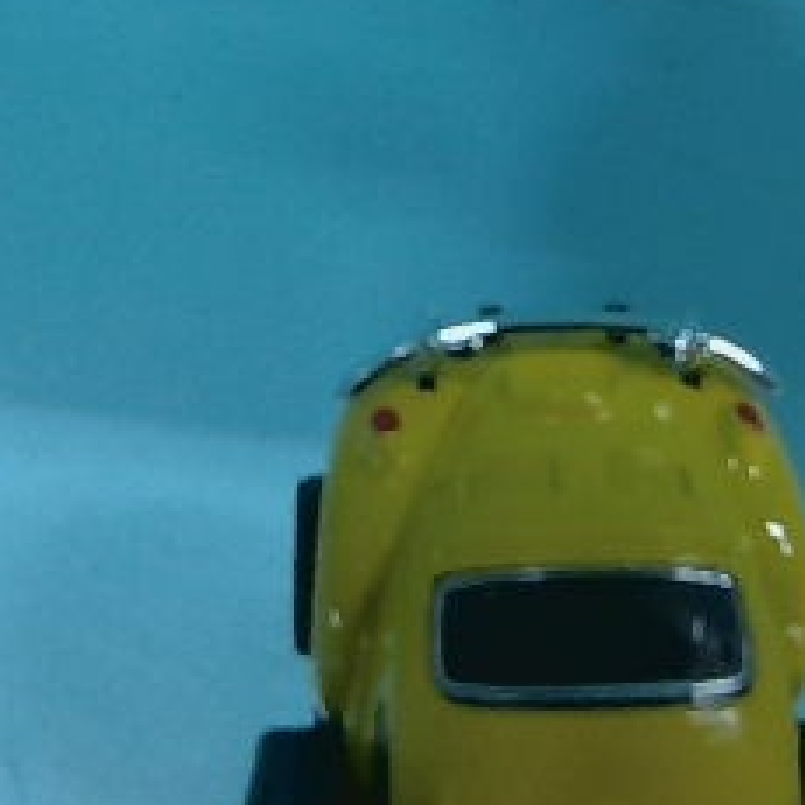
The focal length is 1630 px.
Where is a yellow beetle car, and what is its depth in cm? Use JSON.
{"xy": [575, 691], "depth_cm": 13.4}
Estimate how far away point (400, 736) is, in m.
0.14
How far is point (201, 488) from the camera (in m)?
0.21
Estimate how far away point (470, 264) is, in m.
0.20
